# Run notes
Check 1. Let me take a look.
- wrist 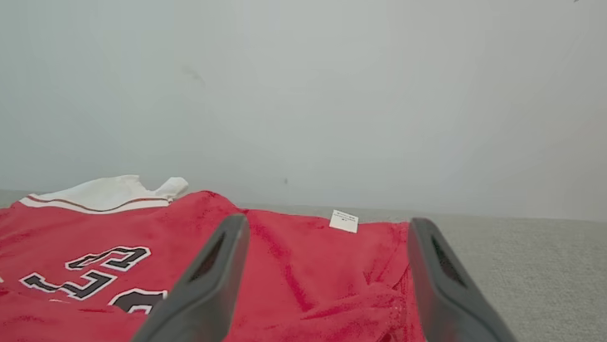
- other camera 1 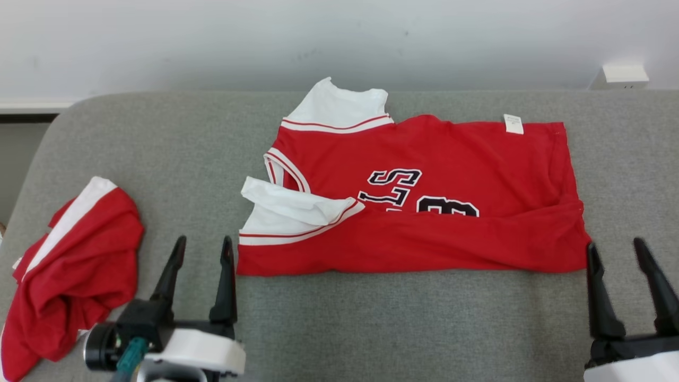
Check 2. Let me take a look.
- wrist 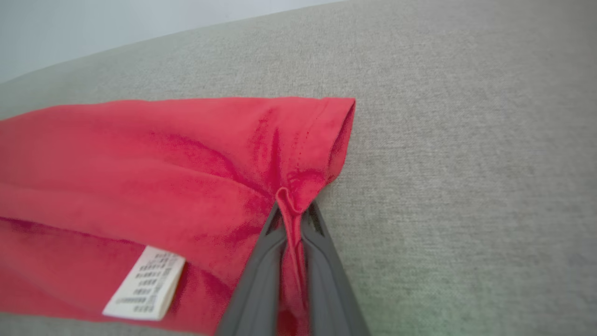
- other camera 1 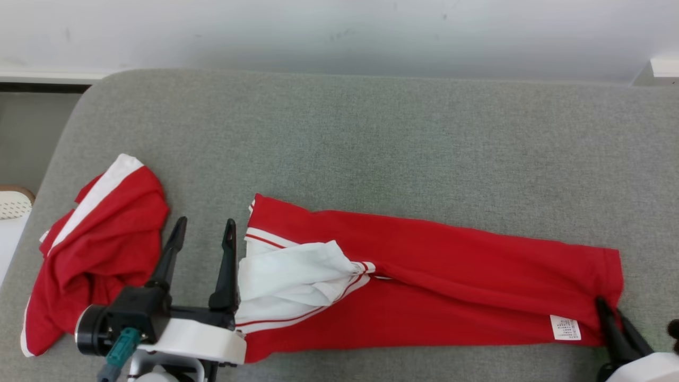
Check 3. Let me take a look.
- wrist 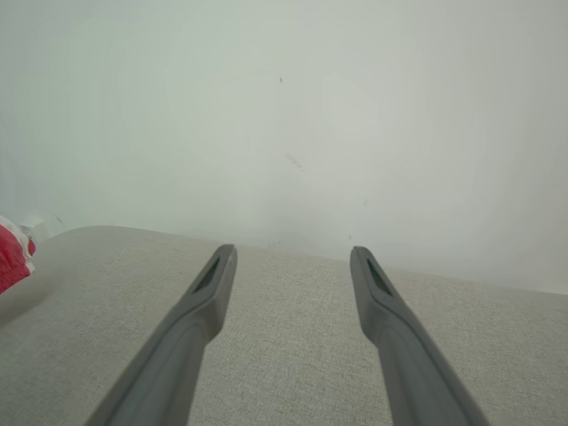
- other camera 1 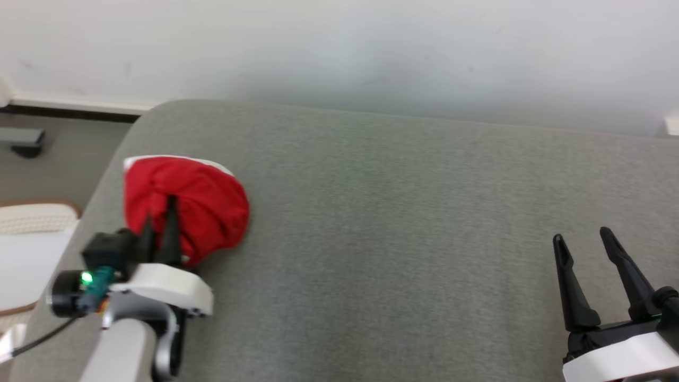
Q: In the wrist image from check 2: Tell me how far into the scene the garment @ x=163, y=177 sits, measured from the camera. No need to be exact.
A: 116 millimeters
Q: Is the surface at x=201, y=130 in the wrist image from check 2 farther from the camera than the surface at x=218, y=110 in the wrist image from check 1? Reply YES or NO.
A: NO
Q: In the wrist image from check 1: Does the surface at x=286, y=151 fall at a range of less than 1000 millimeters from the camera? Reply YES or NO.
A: YES
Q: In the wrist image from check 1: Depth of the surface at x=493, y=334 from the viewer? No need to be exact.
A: 68 millimeters
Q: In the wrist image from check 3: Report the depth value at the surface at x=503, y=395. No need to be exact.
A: 212 millimeters
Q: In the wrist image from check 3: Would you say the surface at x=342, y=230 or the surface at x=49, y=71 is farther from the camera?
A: The surface at x=49, y=71
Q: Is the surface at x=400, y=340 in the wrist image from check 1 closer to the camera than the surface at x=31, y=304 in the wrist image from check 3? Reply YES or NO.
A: YES
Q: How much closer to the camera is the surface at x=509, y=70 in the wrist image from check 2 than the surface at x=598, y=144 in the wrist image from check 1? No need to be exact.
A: 450 millimeters
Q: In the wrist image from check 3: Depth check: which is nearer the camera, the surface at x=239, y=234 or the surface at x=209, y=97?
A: The surface at x=209, y=97
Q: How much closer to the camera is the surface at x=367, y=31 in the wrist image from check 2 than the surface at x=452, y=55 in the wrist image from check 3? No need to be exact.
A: 292 millimeters
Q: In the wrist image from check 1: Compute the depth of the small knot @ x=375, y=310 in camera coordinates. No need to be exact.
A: 220 millimeters
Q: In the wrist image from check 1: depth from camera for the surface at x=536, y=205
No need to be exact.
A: 640 millimeters
